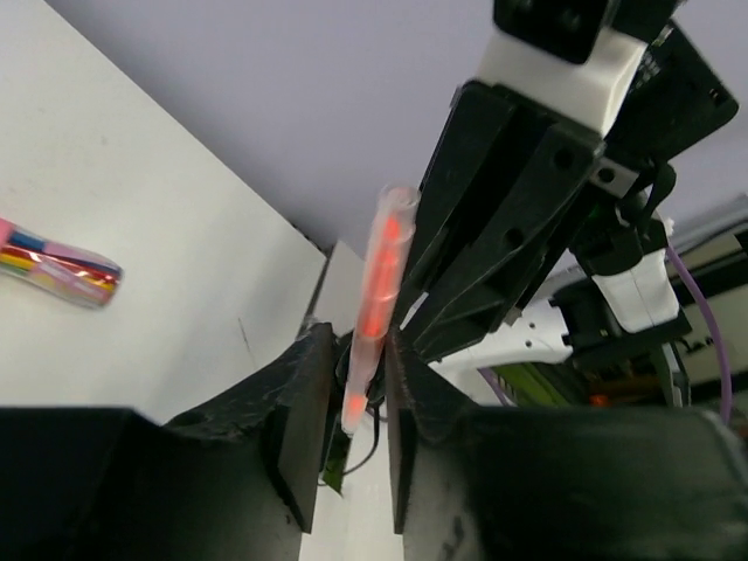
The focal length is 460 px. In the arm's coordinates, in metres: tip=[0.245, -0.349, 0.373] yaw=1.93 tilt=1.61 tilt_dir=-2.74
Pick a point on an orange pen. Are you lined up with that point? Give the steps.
Orange pen: at (393, 227)
Where the gripper would land, going straight down: (20, 534)
Gap right in the image: about -0.023 m (measured in the arm's xy plane; from this camera angle, the point appears right of the landing spot)
Gap up in the image: about 0.003 m
Image right, in the arm's axes = (cos(yaw), sin(yaw)) = (cos(1.93), sin(1.93)) = (-0.352, 0.936)
Image up, in the arm's axes = (-sin(yaw), cos(yaw)) = (-0.936, -0.352)
Move = gap right * image right + gap up * image up = -0.023 * (-0.352, 0.936) + 0.003 * (-0.936, -0.352) = (0.005, -0.023) m
New position = tip + move = (0.245, -0.349) + (0.005, -0.023) = (0.250, -0.372) m
Distance to move = sqrt(0.005^2 + (-0.023)^2) = 0.024 m
Lined up (within 0.02 m)? 0.024 >= 0.02, so no
